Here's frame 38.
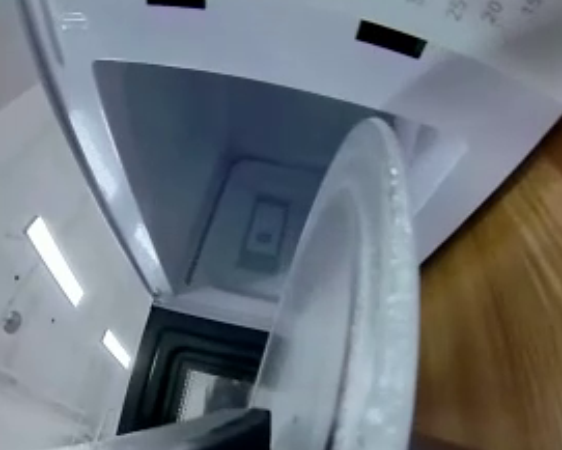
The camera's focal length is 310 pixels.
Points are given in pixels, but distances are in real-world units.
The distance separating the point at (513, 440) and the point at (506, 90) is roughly 146 mm.
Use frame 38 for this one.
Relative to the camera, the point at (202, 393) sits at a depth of 324 mm.
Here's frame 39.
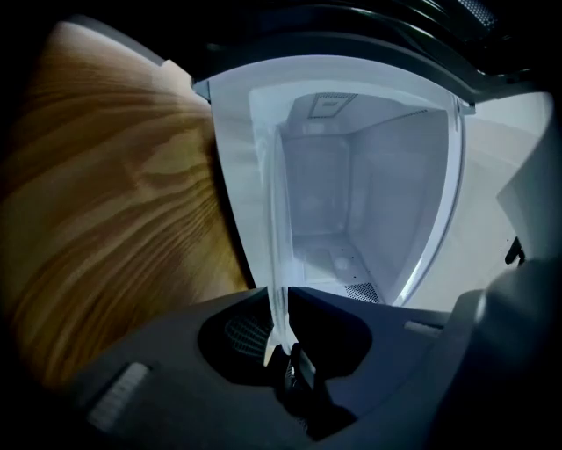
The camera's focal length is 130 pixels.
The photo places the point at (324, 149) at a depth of 279 mm.
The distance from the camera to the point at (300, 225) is 353 mm.
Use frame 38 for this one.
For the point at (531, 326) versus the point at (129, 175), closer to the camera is the point at (531, 326).
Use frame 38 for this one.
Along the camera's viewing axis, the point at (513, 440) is 98 mm out.
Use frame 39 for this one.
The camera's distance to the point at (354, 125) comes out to 196 mm.
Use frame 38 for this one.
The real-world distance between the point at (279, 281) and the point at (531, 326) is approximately 300 mm.
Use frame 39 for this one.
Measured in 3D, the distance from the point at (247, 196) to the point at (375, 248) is 248 mm.
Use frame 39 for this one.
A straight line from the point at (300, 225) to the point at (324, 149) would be 198 mm long.
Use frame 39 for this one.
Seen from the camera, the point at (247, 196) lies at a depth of 110 mm.
